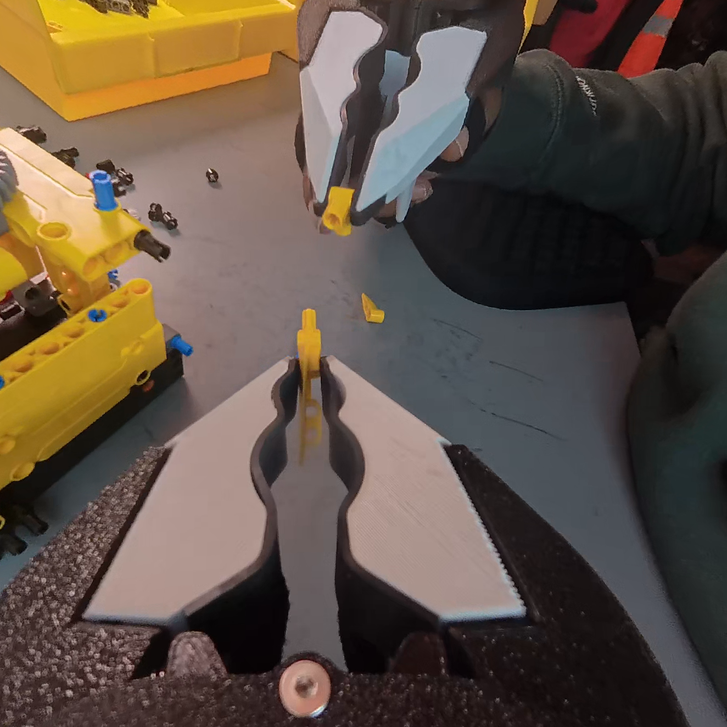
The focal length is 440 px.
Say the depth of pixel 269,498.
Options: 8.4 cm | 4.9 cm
8.4 cm
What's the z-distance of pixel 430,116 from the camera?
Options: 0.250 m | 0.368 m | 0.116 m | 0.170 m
0.170 m
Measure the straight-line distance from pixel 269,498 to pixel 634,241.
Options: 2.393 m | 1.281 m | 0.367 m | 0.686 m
0.367 m
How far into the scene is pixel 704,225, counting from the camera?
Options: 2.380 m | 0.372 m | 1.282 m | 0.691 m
0.372 m
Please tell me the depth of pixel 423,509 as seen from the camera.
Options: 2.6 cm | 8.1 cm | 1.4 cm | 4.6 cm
8.1 cm
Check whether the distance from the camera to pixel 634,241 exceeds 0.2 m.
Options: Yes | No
Yes
